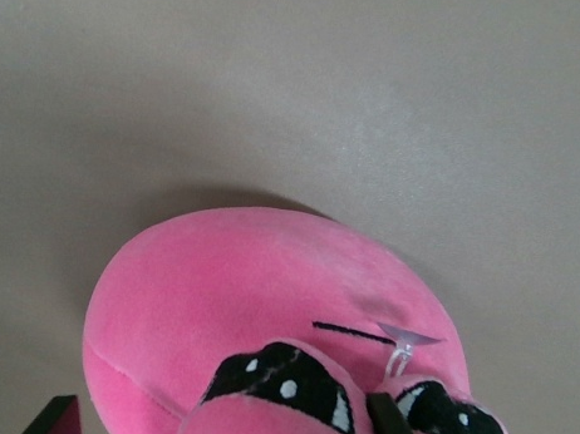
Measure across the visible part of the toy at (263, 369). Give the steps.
True size ≈ 19.3 cm
Endpoints: (94, 404), (454, 330)
Size in pixels = √((454 − 94)² + (404 − 330)²) = 368 px
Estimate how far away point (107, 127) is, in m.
0.27
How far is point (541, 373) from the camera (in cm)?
30.1
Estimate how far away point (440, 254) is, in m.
0.28
